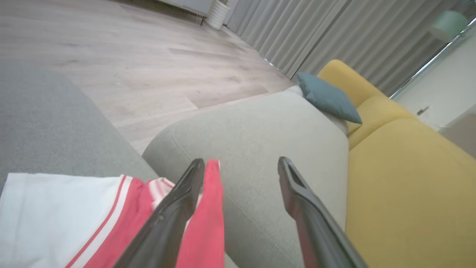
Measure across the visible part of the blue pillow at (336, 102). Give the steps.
True size ≈ 50.3 cm
Edges: (298, 82), (359, 115)
Apparent size = √((359 − 298)² + (115 − 82)²) = 69 px
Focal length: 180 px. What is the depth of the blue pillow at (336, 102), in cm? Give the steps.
Distance from the camera = focal length × true size ÷ apparent size = 180 × 50.3 ÷ 69 = 131.2 cm
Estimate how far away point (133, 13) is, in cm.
168.2
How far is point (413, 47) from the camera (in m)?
2.355
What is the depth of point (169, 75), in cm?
125.7
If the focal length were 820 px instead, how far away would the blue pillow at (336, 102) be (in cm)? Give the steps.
Distance from the camera = focal length × true size ÷ apparent size = 820 × 50.3 ÷ 69 = 597.8 cm
